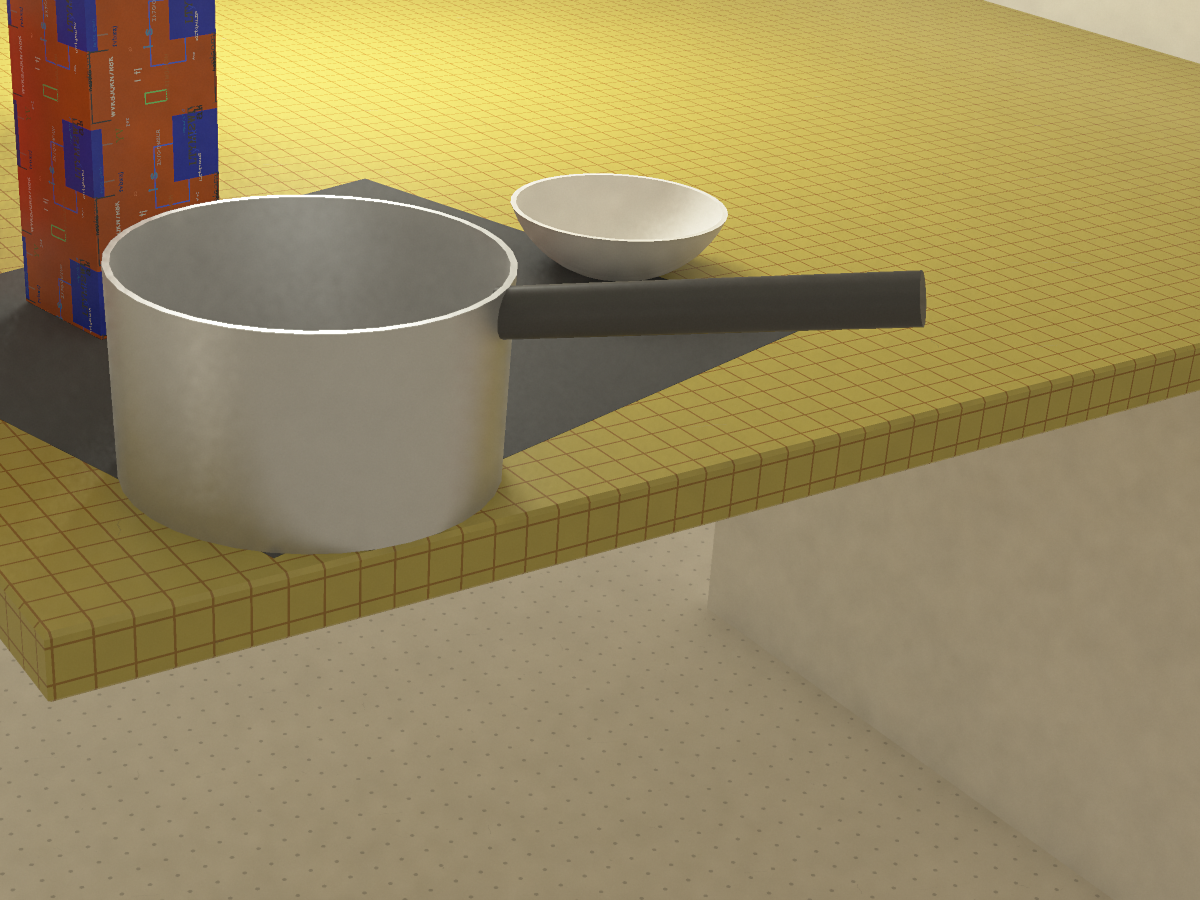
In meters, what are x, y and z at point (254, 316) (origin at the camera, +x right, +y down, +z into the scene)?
(-0.159, -0.061, 0.895)

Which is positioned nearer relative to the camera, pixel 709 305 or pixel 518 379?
pixel 709 305

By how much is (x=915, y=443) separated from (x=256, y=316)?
32.0 centimetres

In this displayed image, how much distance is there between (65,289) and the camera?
3.180 feet

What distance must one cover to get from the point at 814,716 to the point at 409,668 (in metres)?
0.47

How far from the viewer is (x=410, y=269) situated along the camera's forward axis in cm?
88.7

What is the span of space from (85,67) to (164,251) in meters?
0.12

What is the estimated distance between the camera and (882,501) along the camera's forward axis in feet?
6.96

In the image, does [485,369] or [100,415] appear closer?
[485,369]

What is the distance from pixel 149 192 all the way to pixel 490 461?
256 mm

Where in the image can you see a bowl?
[618,218]

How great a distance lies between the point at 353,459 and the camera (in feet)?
2.49

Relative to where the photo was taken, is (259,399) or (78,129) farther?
(78,129)

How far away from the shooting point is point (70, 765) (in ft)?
6.72

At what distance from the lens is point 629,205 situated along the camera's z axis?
114.4 cm

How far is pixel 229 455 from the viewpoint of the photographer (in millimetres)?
756

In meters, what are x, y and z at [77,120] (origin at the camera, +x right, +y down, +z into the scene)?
(-0.247, -0.155, 0.920)

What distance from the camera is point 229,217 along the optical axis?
0.87m
